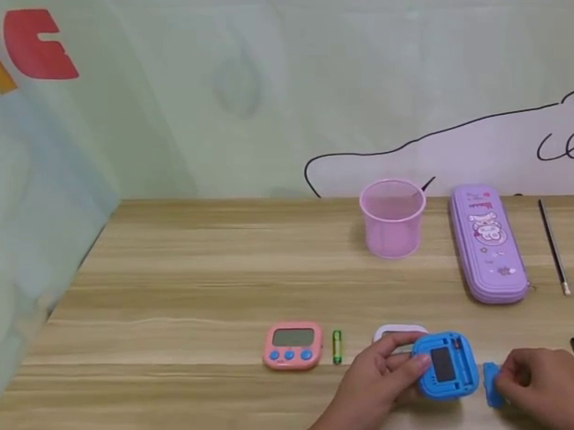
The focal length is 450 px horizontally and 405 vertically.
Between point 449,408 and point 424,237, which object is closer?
point 449,408

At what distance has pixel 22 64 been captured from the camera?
0.598 metres

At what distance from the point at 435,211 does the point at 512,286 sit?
18.5cm

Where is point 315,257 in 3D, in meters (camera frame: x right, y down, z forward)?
(0.043, 0.069, 0.666)

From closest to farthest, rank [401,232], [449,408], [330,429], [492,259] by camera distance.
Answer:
[330,429] → [449,408] → [492,259] → [401,232]

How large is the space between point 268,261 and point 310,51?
32.7 centimetres

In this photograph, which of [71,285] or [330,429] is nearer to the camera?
[330,429]

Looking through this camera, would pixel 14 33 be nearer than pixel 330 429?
No

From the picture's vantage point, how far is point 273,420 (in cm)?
51.4

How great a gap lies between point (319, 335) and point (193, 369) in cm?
15.1

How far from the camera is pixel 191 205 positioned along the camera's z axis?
0.770 meters

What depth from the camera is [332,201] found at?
0.739 metres

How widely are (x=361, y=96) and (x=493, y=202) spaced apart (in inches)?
10.53

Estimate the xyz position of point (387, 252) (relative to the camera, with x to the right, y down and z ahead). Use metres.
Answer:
(0.145, 0.060, 0.643)

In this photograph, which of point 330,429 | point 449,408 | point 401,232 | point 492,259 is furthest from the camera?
point 401,232

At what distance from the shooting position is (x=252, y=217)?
74.0cm

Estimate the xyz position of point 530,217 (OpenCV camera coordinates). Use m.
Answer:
(0.374, 0.007, 0.650)

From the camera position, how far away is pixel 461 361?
44.5 cm

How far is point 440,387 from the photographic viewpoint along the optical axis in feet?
1.460

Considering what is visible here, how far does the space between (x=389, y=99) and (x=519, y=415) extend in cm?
43.8

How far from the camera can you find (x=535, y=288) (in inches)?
22.50

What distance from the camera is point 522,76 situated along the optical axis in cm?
53.0

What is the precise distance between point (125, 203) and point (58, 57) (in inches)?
10.64
